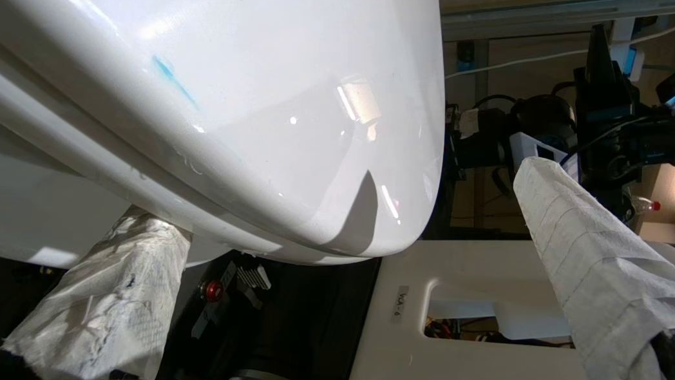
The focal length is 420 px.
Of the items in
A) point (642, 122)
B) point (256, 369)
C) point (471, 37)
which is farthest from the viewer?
point (471, 37)

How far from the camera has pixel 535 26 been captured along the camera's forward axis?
1.115 meters

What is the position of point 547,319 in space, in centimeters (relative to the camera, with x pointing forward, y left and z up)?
(37.9, -18.8, -11.6)

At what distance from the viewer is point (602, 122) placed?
53.9 centimetres

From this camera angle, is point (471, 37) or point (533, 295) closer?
point (533, 295)

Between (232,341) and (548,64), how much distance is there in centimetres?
110.8

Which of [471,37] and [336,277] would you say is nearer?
[336,277]

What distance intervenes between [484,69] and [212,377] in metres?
1.081

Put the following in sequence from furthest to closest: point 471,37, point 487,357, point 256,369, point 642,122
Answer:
1. point 471,37
2. point 642,122
3. point 256,369
4. point 487,357

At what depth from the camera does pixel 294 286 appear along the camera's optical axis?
0.479 meters

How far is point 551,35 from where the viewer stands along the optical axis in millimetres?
1139

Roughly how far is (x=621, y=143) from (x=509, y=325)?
31.3 centimetres

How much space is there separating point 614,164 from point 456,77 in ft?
2.558

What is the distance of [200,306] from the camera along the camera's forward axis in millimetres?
485

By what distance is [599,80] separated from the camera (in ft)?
1.743

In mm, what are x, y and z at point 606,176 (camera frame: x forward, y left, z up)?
(582, -366, 18)

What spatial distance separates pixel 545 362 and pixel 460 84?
110.8 cm

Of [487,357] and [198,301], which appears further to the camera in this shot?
[198,301]

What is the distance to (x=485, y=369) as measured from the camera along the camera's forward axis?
0.324 meters

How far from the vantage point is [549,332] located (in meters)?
0.391

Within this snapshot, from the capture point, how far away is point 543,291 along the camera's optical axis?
366 millimetres

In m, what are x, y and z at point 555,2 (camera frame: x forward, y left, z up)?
(1.065, -0.542, 0.467)

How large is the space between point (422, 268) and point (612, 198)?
36.3 centimetres
